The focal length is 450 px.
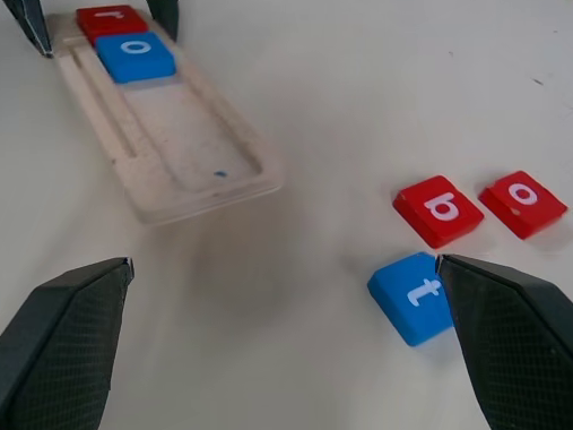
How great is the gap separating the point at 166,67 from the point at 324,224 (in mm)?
137

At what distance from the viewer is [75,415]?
0.07 m

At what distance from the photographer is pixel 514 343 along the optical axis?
2.92 inches

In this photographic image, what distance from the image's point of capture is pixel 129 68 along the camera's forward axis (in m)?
0.25

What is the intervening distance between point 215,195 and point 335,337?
0.09 meters

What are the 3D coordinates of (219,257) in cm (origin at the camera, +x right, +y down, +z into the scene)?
(-2.8, 1.8, 18.7)

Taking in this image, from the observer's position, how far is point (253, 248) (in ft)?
0.64

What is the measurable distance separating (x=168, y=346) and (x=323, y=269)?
0.07m

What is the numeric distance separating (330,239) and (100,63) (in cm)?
17.5

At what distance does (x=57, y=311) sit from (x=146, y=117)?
18.9 centimetres

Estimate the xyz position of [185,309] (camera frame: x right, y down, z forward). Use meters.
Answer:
(-0.039, 0.036, 0.169)

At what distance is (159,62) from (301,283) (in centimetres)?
15.8

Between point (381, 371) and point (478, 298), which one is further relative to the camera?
point (381, 371)

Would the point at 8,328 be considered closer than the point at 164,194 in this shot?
Yes

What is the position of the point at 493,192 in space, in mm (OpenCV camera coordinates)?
(105, -11, 231)

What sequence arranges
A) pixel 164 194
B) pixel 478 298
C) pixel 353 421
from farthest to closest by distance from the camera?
pixel 164 194
pixel 353 421
pixel 478 298

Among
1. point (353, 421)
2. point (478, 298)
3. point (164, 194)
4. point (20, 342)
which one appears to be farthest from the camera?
point (164, 194)

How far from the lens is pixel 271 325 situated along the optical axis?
0.17 m

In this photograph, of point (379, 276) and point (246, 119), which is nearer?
point (379, 276)

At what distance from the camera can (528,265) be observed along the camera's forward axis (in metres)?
0.21

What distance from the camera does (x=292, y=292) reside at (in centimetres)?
18.2

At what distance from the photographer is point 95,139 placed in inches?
8.83

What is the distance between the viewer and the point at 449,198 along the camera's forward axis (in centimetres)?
22.1
